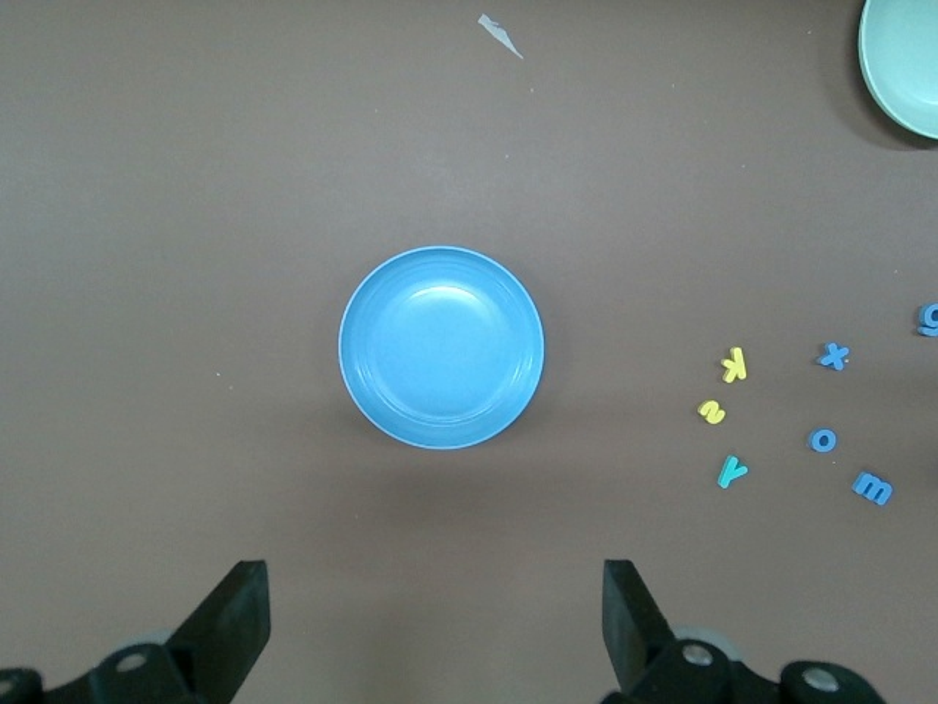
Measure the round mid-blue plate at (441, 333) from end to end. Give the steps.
Real size: about 19.6 cm
Endpoints: (339, 348), (543, 348)
Size in pixels = 543 - 339 = 204 px
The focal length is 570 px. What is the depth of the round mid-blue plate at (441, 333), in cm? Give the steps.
Depth = focal length * real size / size in pixels = 570 * 19.6 / 204 = 54.8 cm
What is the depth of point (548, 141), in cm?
54.9
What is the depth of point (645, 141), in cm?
55.0
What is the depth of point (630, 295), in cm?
56.9
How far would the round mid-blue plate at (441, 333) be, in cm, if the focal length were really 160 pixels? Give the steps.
Depth = focal length * real size / size in pixels = 160 * 19.6 / 204 = 15.4 cm
